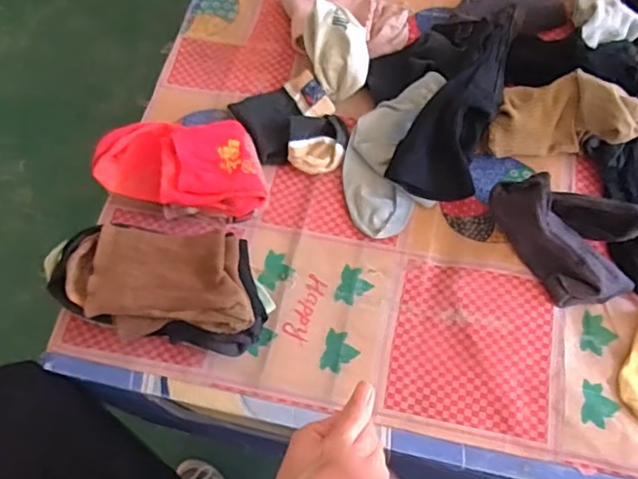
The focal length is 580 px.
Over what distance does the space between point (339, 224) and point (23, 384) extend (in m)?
0.346

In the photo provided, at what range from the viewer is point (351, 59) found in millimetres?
638

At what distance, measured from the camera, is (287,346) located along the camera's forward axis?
1.826 ft

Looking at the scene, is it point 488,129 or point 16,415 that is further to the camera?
point 488,129

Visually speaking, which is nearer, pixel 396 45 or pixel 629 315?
pixel 629 315

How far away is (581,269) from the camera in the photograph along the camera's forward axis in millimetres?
541

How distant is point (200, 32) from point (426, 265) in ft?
1.380

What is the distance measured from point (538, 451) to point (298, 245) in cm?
29.7

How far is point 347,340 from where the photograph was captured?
55.9cm

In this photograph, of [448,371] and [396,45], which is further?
[396,45]

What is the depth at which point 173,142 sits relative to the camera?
0.600 metres

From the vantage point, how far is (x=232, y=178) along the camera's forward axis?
0.580 m

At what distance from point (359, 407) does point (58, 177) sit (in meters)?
1.192

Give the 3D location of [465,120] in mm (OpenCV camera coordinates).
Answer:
(153, -125, 601)

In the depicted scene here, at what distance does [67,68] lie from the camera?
4.928 feet

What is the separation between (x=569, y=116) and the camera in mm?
605

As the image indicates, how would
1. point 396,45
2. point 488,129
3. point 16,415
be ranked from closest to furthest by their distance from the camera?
1. point 16,415
2. point 488,129
3. point 396,45

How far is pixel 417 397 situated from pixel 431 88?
327 mm

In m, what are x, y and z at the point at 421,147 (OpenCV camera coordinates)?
(0.106, -0.096, 0.597)

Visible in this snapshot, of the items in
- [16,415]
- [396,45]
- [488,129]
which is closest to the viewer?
[16,415]

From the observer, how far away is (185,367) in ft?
1.817

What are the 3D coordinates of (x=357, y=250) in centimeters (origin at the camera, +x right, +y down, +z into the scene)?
(4.0, 1.1, 59.5)

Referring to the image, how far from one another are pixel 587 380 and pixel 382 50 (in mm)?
425
